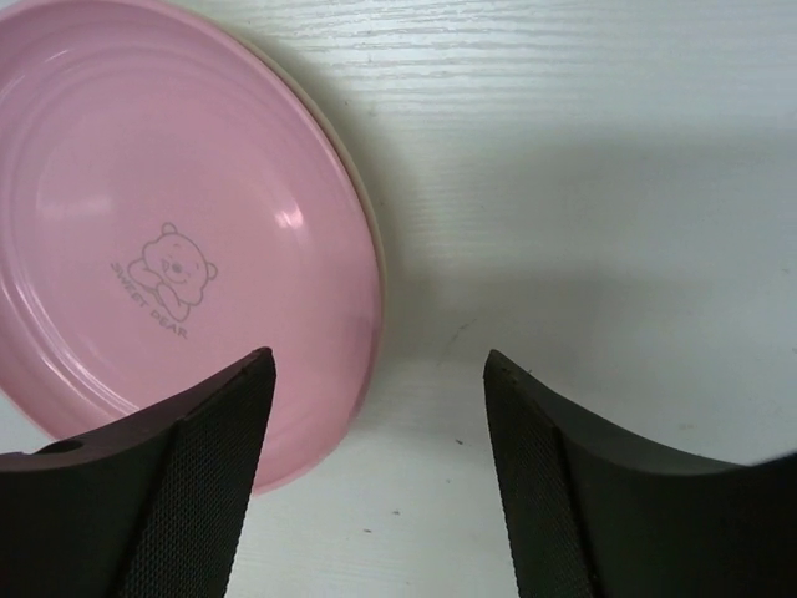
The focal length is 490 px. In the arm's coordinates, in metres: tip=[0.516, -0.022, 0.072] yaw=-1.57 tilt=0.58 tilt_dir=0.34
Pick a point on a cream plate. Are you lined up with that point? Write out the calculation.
Cream plate: pixel (381, 280)
Spot straight below the gripper: (415, 298)
Gap right in the image ≈ -0.010 m
Gap up in the image ≈ 0.011 m
Image right, in the arm's axes = (cos(yaw), sin(yaw)) = (cos(-1.57), sin(-1.57)) = (0.001, -1.000)
Image up, in the arm's axes = (-sin(yaw), cos(yaw)) = (1.000, 0.001)
Move = gap right * image right + gap up * image up = -0.010 * (0.001, -1.000) + 0.011 * (1.000, 0.001) = (0.011, 0.010) m
Goal = tip + move = (0.516, -0.022) + (0.011, 0.010) = (0.527, -0.012) m
Distance to move = sqrt(0.011^2 + 0.010^2) = 0.015 m
Lined up (within 0.02 m)? 0.015 < 0.02, so yes
